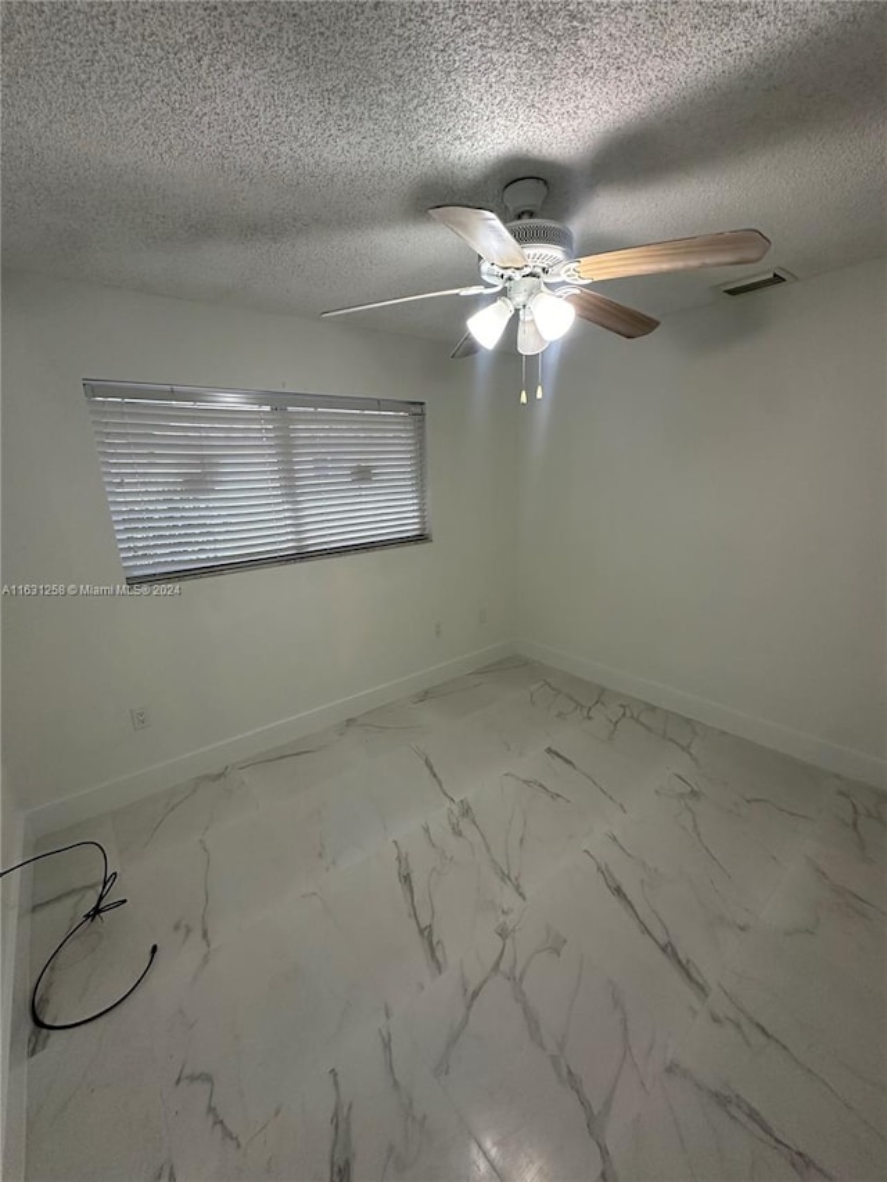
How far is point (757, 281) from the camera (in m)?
2.02
